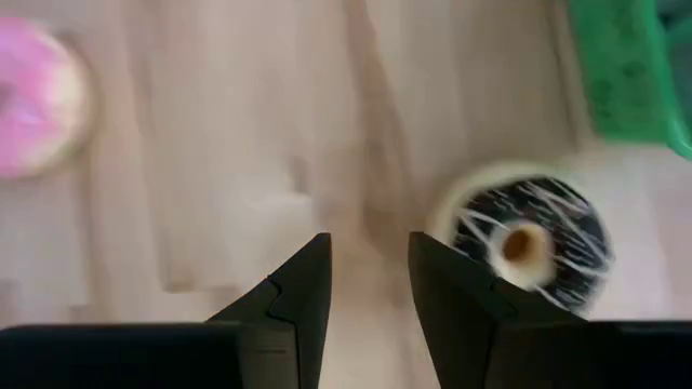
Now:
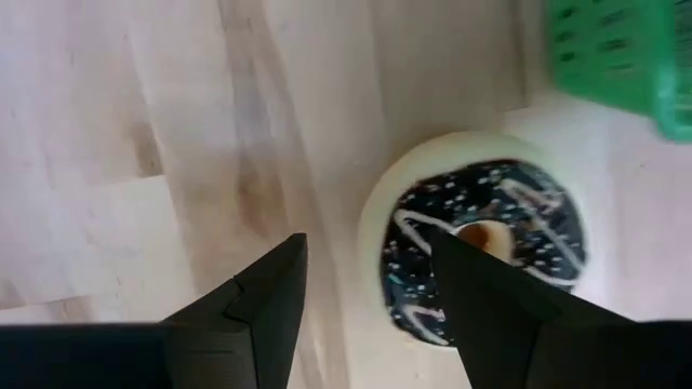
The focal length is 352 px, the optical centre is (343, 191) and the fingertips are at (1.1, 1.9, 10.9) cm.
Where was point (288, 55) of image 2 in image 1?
[404, 115]
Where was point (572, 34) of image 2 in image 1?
[605, 85]
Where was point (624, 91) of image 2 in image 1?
[647, 127]
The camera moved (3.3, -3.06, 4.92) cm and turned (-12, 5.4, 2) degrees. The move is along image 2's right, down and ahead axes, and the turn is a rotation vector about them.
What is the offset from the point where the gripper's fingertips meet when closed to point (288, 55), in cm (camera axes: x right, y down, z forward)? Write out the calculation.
In image 1: (404, 115)
Lens distortion: small
Corrected for the turn = (404, 115) rotated by (12, -5.4, -2) degrees = (369, 33)
Disparity in x = 369 - 288 = 81 px
Pixels from centre = 369 - 343 = 26 px
Depth = (focal length × move right - pixels from centre × move ahead) / disparity = (352 × 3.3 - 26 × 4.92) / 81 = (1161.6 - 127.92) / 81 = 1033.68 / 81 = 12.8 cm
Right of the camera = (x - centre x) × depth / focal length = (288 - 343) × 12.8 / 352 = -2.0 cm
Down from the camera = (y - centre y) × depth / focal length = (55 - 191) × 12.8 / 352 = -4.9 cm
Offset = (right, down, depth) - fingertips = (-2.0, -4.9, 12.8) - (1.1, 1.9, 10.9) = (-3.1, -6.8, 1.9) cm
Between the fingers? no
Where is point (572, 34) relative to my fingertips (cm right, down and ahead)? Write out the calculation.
In image 1: (605, 85)
Lens distortion: too large to triangulate
Estimated depth ≈ 11.3 cm
Right of the camera ≈ 7.5 cm
Down from the camera ≈ -5.1 cm
Offset = (right, down, depth) - fingertips = (7.5, -5.1, 11.3) - (1.1, 1.9, 10.9) = (6.4, -7.0, 0.4) cm
Between the fingers? no
